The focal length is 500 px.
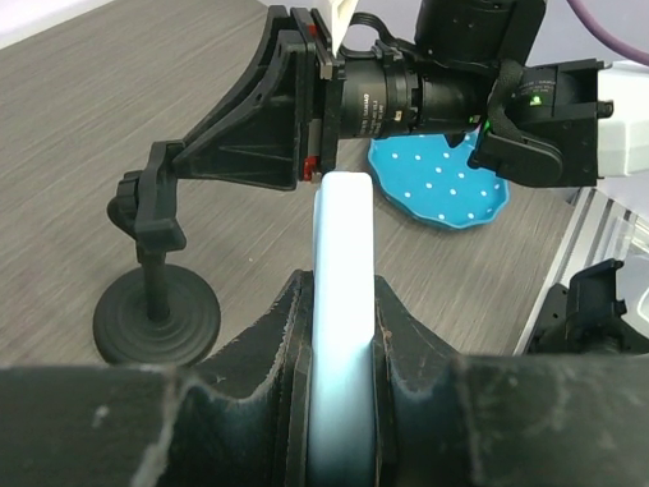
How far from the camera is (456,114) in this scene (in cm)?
32.2

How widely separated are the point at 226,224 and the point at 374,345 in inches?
18.83

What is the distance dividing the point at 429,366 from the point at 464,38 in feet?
0.83

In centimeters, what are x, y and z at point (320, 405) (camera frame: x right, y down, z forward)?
(-0.1, 2.8, 8.9)

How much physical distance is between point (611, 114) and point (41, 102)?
58.9 centimetres

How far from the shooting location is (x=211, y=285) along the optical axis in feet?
1.69

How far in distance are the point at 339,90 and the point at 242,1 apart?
59.0 cm

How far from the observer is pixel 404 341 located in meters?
0.09

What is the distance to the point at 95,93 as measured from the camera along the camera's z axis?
61.3 centimetres

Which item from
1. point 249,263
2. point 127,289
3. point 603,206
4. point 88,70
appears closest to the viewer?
point 127,289

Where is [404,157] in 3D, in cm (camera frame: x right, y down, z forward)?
(10.6, -11.4, 65.9)

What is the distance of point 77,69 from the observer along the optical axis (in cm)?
62.8

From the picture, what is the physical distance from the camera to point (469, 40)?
0.28 m

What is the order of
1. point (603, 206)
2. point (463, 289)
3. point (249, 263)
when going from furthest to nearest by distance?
point (603, 206) > point (463, 289) > point (249, 263)

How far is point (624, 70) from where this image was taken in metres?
0.29

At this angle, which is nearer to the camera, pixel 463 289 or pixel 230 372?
pixel 230 372

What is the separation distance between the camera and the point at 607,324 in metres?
0.43

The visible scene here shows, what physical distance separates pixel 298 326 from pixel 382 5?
28.54 inches

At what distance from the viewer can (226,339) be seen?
0.49 metres

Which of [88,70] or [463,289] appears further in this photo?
[88,70]

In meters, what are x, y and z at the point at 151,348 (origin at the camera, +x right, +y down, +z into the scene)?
(-0.153, 0.092, 0.455)

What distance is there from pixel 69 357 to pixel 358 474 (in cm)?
43.5

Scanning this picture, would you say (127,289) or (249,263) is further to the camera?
(249,263)
